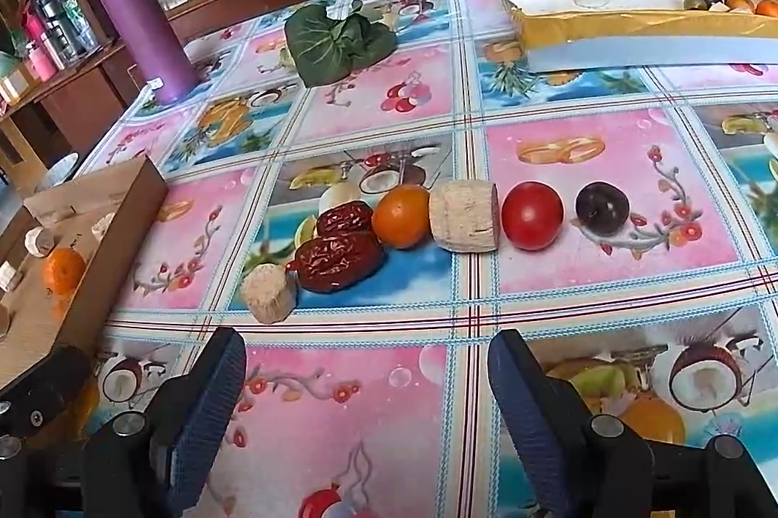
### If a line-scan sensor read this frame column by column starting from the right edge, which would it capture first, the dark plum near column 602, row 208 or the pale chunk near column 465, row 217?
the dark plum

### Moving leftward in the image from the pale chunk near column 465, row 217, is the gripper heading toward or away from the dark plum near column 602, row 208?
away from

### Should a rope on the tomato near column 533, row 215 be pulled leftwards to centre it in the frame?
yes

